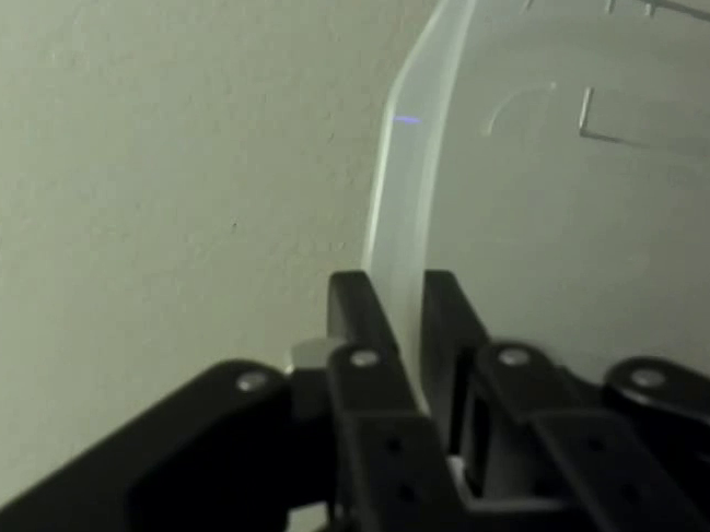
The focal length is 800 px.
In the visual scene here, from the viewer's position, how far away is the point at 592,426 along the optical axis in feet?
0.36

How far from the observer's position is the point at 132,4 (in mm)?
471

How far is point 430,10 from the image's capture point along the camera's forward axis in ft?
1.71

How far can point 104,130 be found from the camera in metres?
0.47

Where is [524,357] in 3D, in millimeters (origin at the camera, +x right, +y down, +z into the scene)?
(27, 15, 134)

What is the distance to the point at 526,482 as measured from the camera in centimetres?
11.3

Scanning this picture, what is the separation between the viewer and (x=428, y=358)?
168 mm

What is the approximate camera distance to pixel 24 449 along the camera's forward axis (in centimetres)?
47.2

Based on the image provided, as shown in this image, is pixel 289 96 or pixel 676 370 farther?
pixel 289 96

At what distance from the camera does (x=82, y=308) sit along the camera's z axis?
47.5 cm

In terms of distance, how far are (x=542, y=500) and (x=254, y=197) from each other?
1.347 ft

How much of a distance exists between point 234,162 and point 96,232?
0.313ft

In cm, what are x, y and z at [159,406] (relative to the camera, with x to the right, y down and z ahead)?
(-2.8, 2.0, 11.2)

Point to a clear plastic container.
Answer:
(652, 219)

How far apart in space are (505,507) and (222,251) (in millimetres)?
409

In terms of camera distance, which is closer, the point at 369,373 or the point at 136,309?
the point at 369,373

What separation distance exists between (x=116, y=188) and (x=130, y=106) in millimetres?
51
